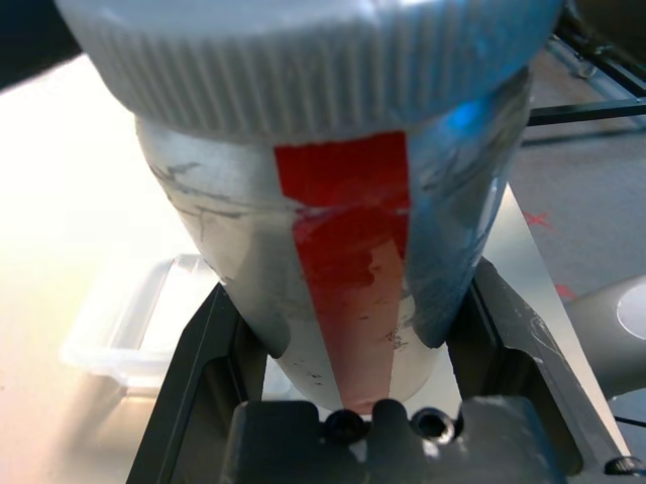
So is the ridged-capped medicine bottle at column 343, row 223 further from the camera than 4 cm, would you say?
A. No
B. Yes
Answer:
B
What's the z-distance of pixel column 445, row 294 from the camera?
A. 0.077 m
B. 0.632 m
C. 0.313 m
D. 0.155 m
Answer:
A
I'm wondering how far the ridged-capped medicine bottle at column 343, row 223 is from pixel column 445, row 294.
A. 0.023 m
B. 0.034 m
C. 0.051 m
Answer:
B
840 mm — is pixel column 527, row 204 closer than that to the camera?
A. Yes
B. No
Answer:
B
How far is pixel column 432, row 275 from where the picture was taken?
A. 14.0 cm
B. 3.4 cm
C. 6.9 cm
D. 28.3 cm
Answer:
C
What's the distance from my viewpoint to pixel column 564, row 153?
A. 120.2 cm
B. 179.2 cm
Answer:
A
